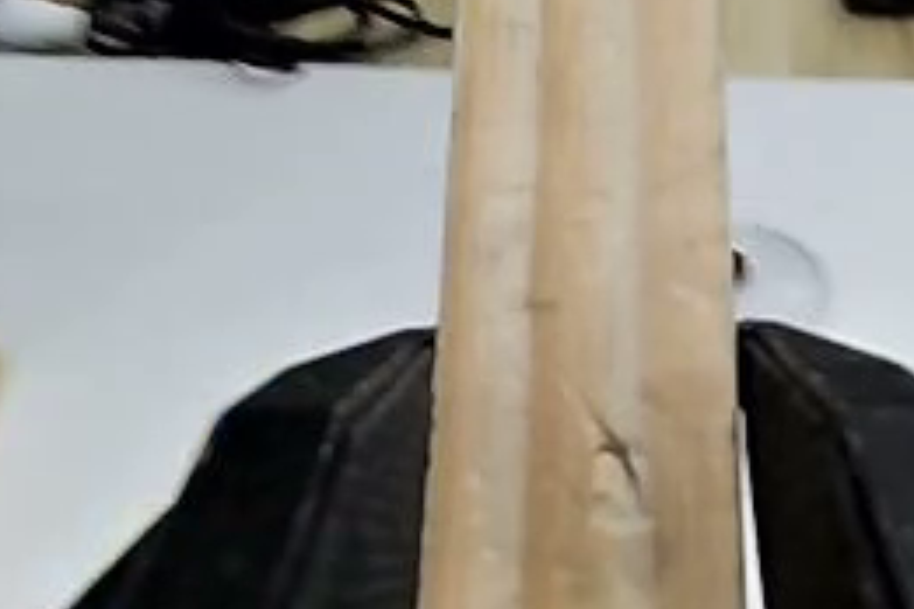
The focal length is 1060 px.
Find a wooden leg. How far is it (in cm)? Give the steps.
Position in the image: (583, 85)
Edges: (446, 248), (730, 248)
Apparent size = 730 − 446 = 284 px
True size ≈ 2.9 cm
Depth = focal length × true size / apparent size = 1060 × 2.9 / 284 = 10.8 cm
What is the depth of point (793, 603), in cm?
8.0
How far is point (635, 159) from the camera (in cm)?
11.1
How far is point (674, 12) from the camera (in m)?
0.12
